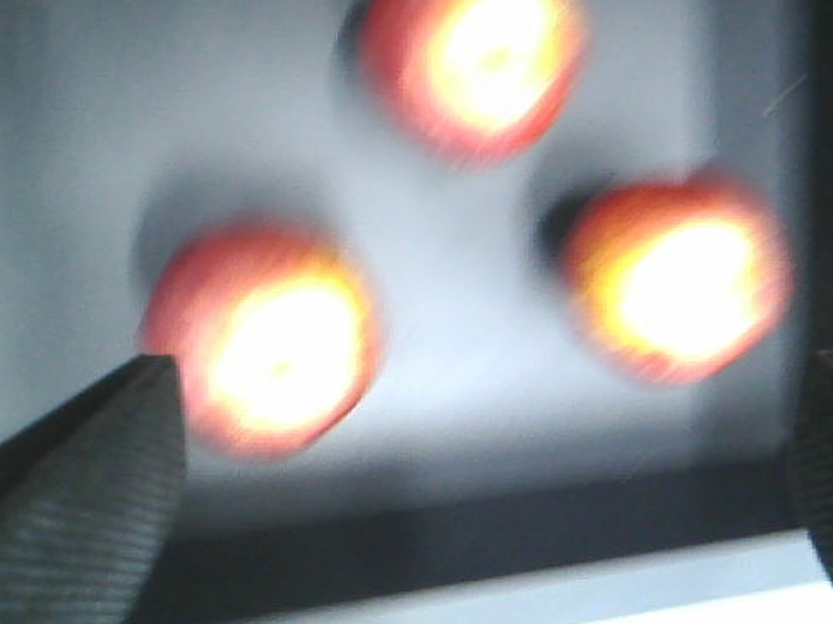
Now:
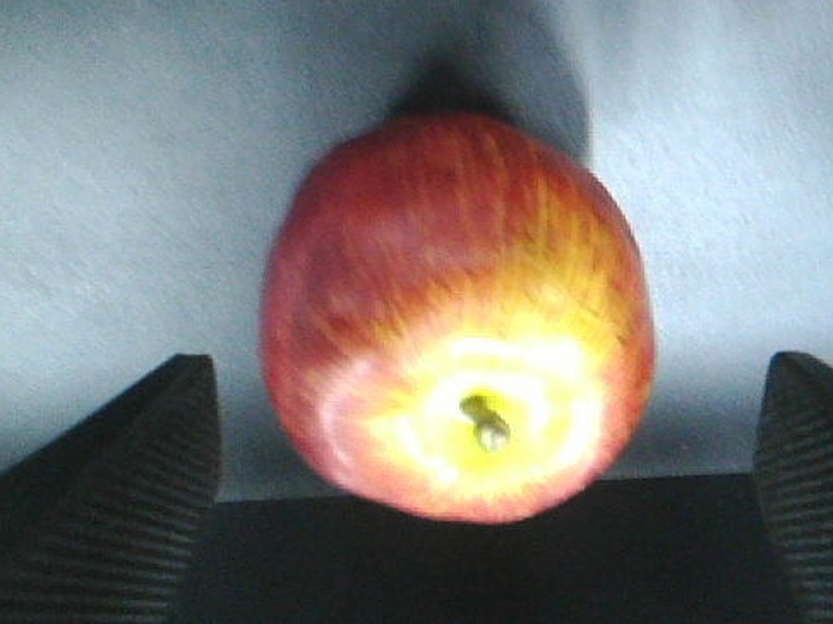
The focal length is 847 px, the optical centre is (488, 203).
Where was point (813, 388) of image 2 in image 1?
on the gripper
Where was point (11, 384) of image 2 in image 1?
out of view
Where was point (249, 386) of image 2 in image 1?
hidden
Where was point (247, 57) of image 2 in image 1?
[115, 162]
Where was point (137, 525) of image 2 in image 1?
on the gripper
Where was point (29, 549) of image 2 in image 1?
on the gripper
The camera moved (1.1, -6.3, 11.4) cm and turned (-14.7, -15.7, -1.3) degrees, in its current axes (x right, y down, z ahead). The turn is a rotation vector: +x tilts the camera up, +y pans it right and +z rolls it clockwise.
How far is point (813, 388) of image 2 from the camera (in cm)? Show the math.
Same point in image 1: it moves with the camera, so can't triangulate
Depth by eye ≈ 10.5 cm
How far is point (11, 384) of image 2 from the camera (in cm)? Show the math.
Same point in image 1: out of view, so can't triangulate
Depth by eye ≈ 24.7 cm
